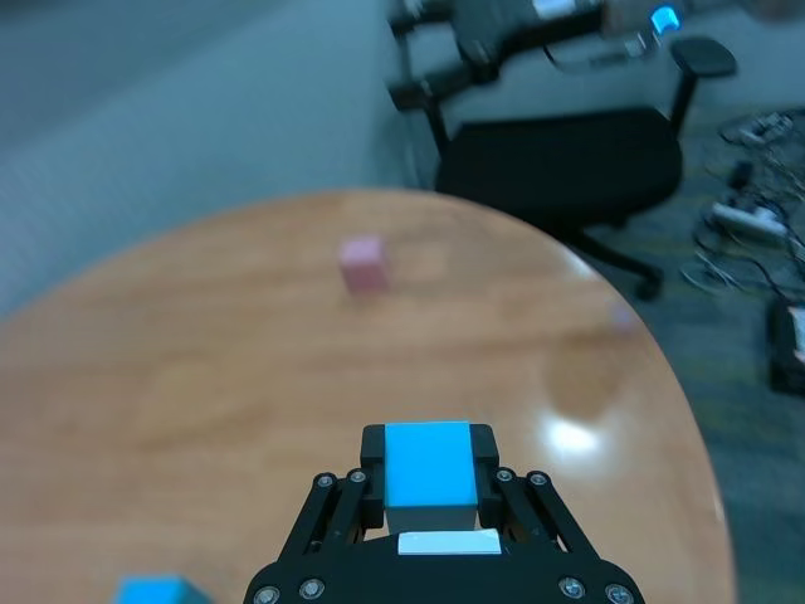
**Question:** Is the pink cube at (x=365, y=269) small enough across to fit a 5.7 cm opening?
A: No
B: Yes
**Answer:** B

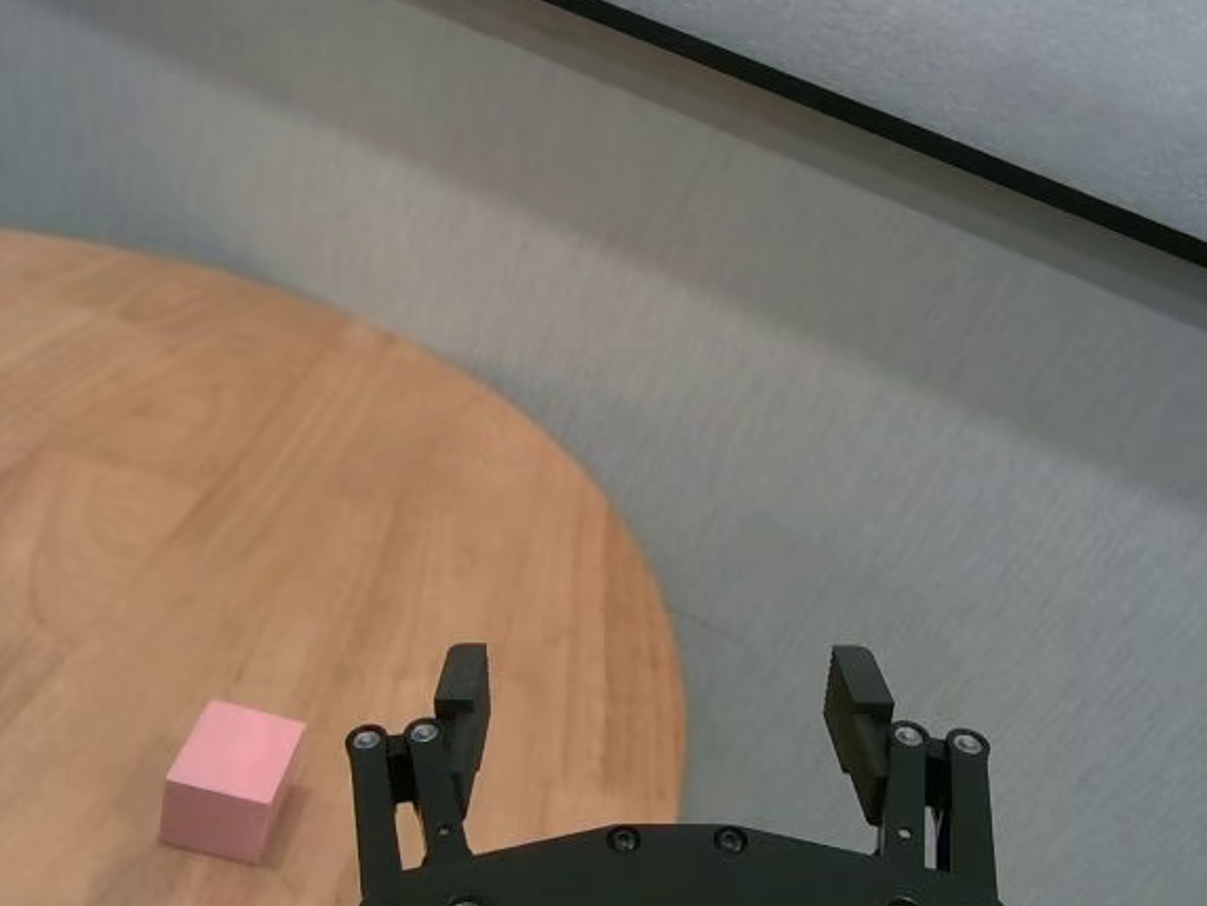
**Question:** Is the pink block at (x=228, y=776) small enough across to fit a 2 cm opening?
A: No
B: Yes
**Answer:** A

